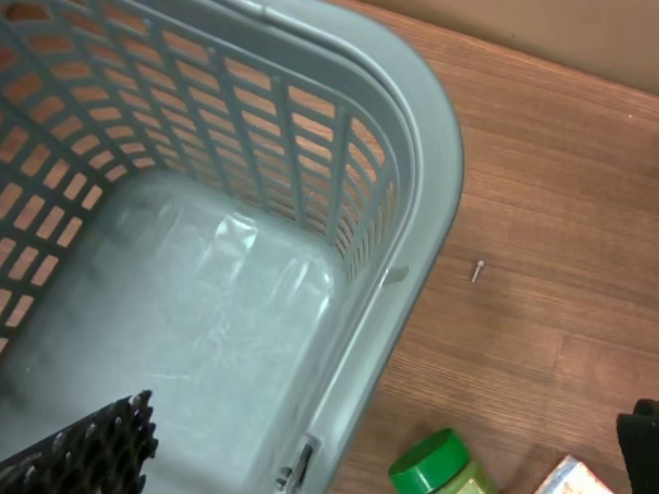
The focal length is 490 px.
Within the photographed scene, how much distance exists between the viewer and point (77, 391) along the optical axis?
41.9cm

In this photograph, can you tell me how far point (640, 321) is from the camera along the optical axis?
432mm

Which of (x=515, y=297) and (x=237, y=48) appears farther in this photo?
(x=515, y=297)

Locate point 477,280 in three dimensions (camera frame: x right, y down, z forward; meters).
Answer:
(0.141, 0.032, 0.450)

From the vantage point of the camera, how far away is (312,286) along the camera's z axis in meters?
0.432

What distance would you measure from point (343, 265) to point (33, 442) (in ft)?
0.936

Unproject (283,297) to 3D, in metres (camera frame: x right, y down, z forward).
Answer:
(-0.039, 0.044, 0.431)

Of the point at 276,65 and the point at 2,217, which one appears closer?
the point at 276,65

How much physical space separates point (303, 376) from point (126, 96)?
25.1 cm

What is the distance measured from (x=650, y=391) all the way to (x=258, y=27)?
1.474ft

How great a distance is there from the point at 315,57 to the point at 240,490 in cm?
33.8

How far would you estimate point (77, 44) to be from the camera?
0.999ft

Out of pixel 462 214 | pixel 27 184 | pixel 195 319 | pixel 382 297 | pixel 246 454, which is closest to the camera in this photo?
pixel 382 297

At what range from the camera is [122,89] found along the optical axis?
1.122ft

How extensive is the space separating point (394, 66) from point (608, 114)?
1.312 ft

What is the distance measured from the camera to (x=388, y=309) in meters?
0.169

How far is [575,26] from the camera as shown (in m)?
0.454

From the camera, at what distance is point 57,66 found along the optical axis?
1.077ft

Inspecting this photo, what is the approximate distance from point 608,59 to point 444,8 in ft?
0.588

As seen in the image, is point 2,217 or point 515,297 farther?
point 515,297

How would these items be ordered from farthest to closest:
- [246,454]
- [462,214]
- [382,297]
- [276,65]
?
[462,214], [246,454], [276,65], [382,297]

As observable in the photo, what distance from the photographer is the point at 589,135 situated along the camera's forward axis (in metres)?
0.479

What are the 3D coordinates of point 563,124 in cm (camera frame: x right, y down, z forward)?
(24.5, -12.8, 48.3)
